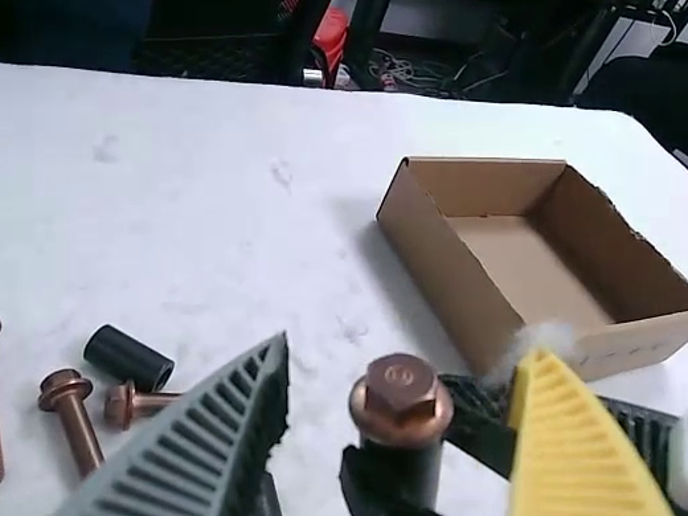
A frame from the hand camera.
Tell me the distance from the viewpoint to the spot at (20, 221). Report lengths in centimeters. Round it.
Approximately 28 centimeters.
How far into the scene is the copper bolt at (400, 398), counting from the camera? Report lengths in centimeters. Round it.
It's about 11 centimeters away.
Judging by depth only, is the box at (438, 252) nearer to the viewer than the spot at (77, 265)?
no
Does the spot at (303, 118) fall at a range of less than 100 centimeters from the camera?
yes
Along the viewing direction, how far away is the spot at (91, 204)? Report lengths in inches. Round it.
I'd say 12 inches.
